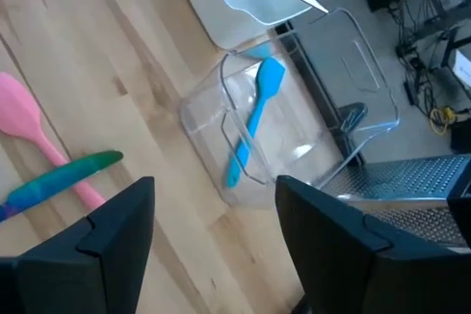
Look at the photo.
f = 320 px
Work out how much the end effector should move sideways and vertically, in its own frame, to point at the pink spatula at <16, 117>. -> Left: 167 mm, down: 24 mm.
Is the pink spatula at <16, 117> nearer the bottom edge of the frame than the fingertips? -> No.
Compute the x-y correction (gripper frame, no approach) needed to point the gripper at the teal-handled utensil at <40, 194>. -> Left: 141 mm, down: 83 mm.
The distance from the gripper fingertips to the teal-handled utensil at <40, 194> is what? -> Roughly 214 mm.
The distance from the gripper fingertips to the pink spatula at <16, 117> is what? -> Roughly 240 mm.
